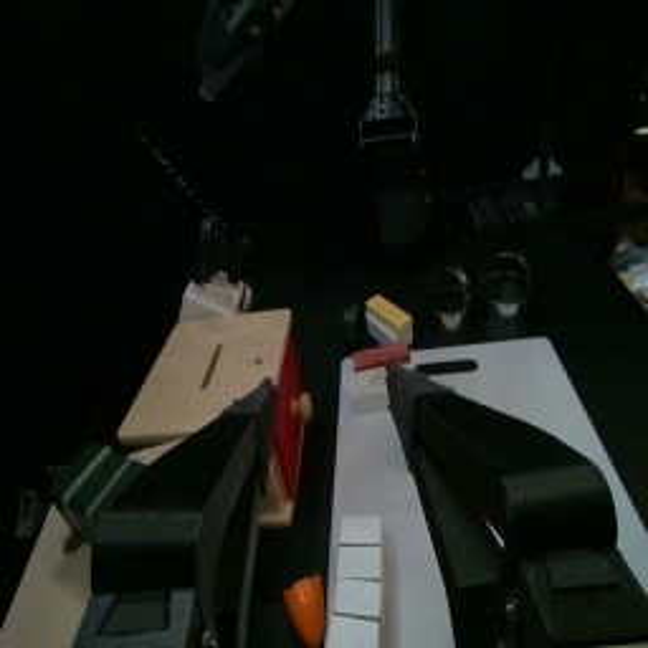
From where the picture was taken, the spot at pixel [261, 606] is about 0.38 meters away.
From where the picture was taken, the spot at pixel [472, 211] is about 0.92 meters away.
From where the picture was taken, the spot at pixel [216, 365] is about 0.43 meters away.
From where the picture was taken, the spot at pixel [573, 175] is about 0.96 meters away.
From where the picture was taken, the spot at pixel [269, 540] is about 0.42 meters away.
From where the picture was taken, the spot at pixel [593, 332] is about 0.56 meters away.
The camera is separated from the spot at pixel [355, 67] by 0.88 meters.
The distance separating the spot at pixel [593, 332] and the spot at pixel [472, 211] is roughly 0.42 meters.
